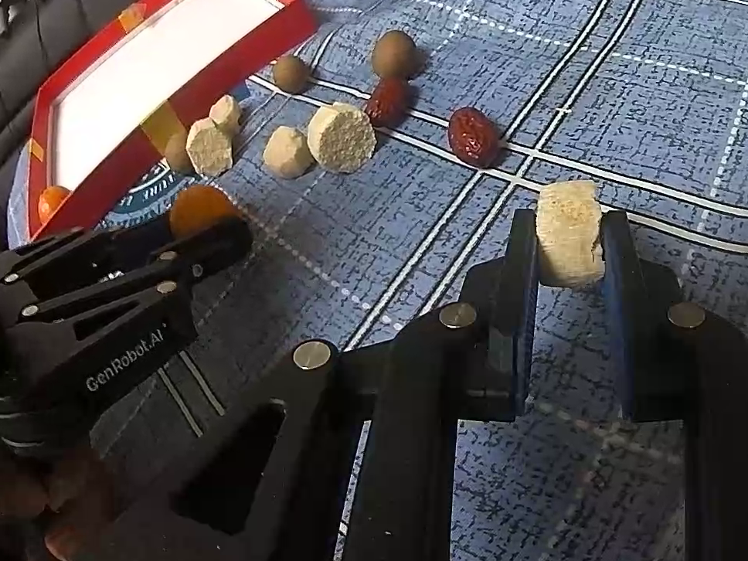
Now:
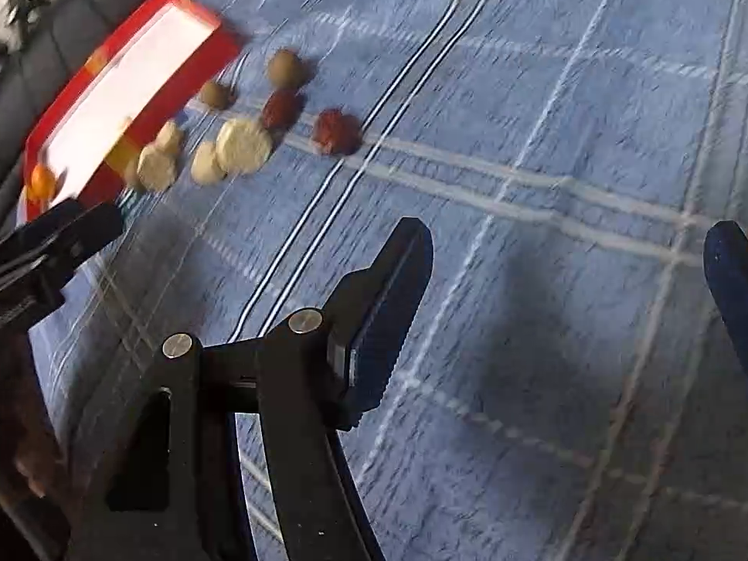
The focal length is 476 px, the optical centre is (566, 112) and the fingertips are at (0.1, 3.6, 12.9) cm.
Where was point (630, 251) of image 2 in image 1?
out of view
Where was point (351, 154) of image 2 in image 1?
[497, 163]
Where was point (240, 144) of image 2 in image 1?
[344, 133]
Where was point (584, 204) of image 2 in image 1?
out of view
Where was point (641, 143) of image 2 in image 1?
out of view
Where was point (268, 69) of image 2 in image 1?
[370, 53]
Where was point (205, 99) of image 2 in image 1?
[276, 76]
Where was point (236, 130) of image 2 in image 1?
[341, 117]
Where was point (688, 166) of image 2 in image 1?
out of view
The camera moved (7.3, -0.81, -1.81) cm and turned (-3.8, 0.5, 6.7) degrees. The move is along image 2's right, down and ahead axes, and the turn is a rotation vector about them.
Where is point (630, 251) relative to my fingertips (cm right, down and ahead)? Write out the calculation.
Same point in image 1: out of view, so can't triangulate
Depth by eye ~ 15.0 cm
Right of the camera = (x - centre x) * depth / focal length = (630 - 566) * 15.0 / 476 = 2.0 cm
Down from the camera = (y - centre y) * depth / focal length = (251 - 112) * 15.0 / 476 = 4.4 cm
From the fingertips = (right, down, depth) - fingertips = (2.0, 4.4, 15.0) - (0.1, 3.6, 12.9) = (1.9, 0.8, 2.1) cm
Between the fingers? no
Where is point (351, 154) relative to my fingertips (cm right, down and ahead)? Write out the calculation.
Same point in image 1: (497, 163)
Lens distortion: too large to triangulate
Depth by eye ~ 20.5 cm
Right of the camera ~ -10.0 cm
Down from the camera ~ 1.9 cm
From the fingertips = (right, down, depth) - fingertips = (-10.0, 1.9, 20.5) - (0.1, 3.6, 12.9) = (-10.1, -1.7, 7.6) cm
Between the fingers? no
